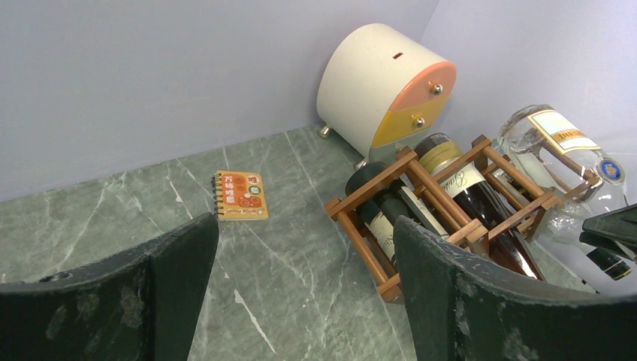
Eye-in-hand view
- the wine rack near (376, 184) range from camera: 376 millimeters
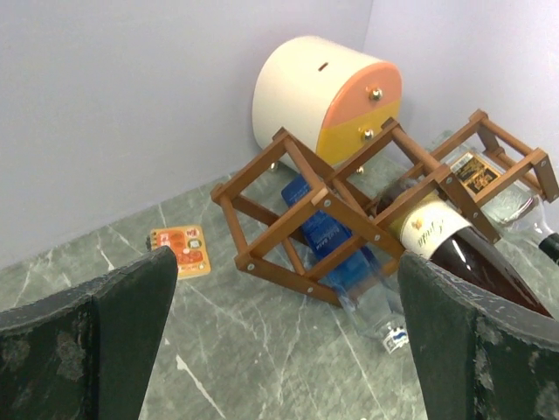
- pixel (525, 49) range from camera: 608 millimeters
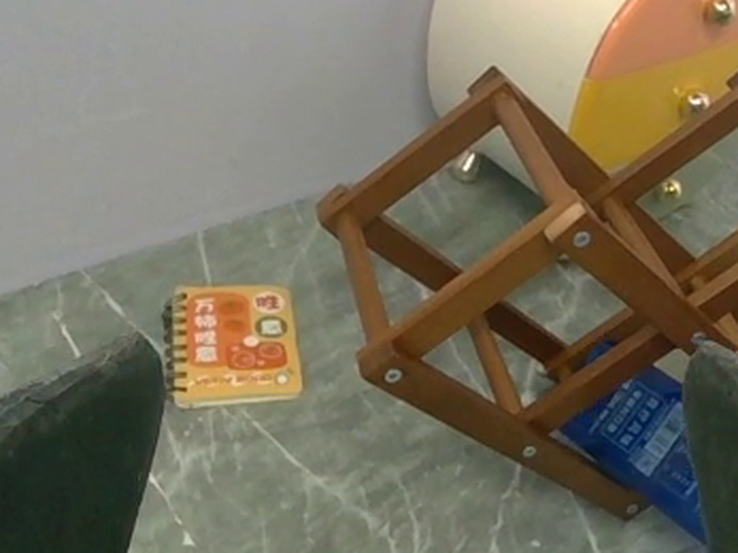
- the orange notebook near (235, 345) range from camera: 622 millimeters
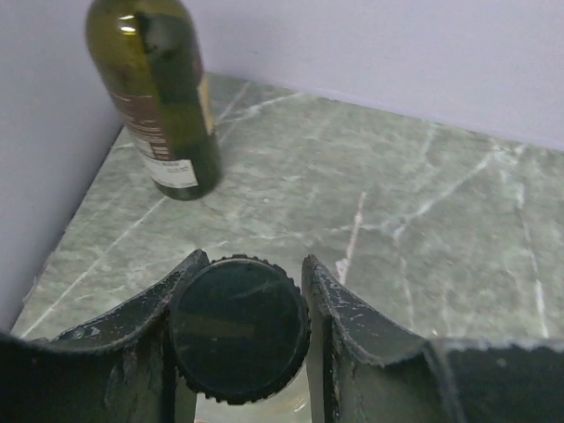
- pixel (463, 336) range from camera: 361 millimeters
